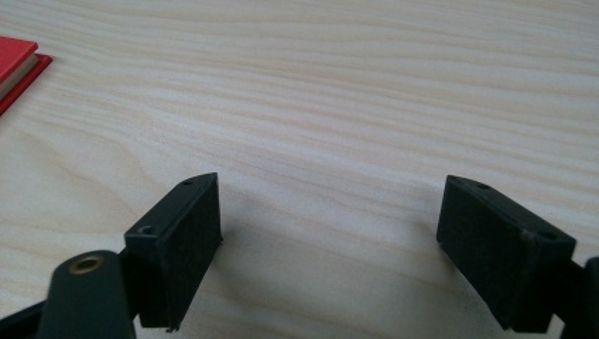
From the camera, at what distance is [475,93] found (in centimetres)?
13.5

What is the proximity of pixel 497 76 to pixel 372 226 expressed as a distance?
0.321 feet

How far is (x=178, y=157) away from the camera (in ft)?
0.389

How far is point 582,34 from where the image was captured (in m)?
0.155

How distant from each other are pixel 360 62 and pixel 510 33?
0.082 m

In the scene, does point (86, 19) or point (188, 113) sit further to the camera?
point (86, 19)

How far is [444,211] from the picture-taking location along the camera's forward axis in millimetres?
85

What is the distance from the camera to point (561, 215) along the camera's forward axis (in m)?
0.106

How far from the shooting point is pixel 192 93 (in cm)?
13.5

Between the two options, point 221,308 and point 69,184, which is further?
point 69,184

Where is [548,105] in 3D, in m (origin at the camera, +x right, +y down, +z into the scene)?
(0.108, -0.028, 0.132)

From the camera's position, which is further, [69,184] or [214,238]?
[69,184]

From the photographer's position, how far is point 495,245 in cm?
6.7

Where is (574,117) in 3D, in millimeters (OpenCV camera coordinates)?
(116, -22, 128)

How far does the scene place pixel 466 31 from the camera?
6.17 inches

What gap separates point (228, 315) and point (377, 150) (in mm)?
78

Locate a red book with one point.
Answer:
[14,60]

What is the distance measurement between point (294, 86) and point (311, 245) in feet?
0.235
